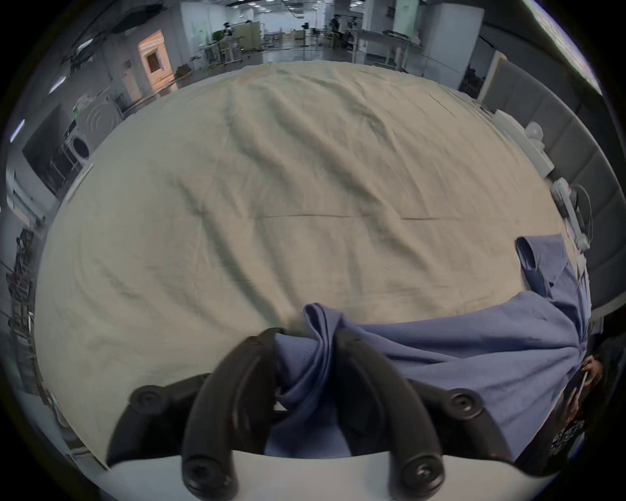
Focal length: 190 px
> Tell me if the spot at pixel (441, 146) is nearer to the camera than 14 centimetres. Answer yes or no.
No.
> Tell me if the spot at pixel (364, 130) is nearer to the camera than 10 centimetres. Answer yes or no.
No.
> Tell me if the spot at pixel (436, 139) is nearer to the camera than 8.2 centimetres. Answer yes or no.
No.
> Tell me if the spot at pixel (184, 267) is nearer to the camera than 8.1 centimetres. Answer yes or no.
No.
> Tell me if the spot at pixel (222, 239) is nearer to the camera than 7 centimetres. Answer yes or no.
No.
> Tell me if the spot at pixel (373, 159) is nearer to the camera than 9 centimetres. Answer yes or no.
No.
